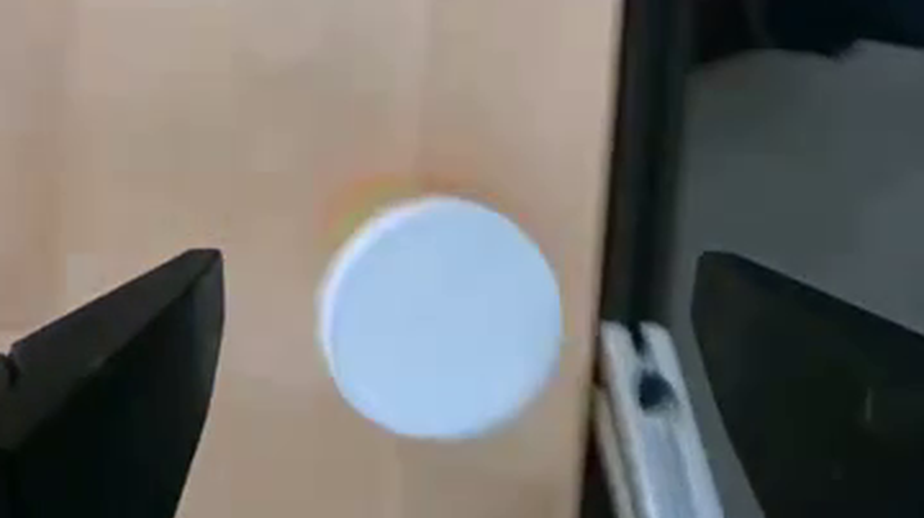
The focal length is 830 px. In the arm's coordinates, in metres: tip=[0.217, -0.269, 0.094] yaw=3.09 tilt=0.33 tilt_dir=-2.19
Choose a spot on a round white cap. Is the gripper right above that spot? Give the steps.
Round white cap: pixel (437, 316)
Where the gripper would land: (403, 224)
Gap right in the image ≈ 0.007 m
Gap up in the image ≈ -0.019 m
Image right, in the arm's axes = (cos(yaw), sin(yaw)) = (cos(3.09), sin(3.09)) = (-0.999, 0.052)
Image up, in the arm's axes = (-sin(yaw), cos(yaw)) = (-0.052, -0.999)
Move = gap right × image right + gap up × image up = 0.007 × (-0.999, 0.052) + (-0.019) × (-0.052, -0.999) = (-0.006, 0.019) m
Target = tip + move = (0.217, -0.269) + (-0.006, 0.019) = (0.211, -0.250) m
Distance to move = √((-0.006)² + 0.019²) = 0.01992 m
Lined up (within 0.02 m)? 0.01992 < 0.02, so yes
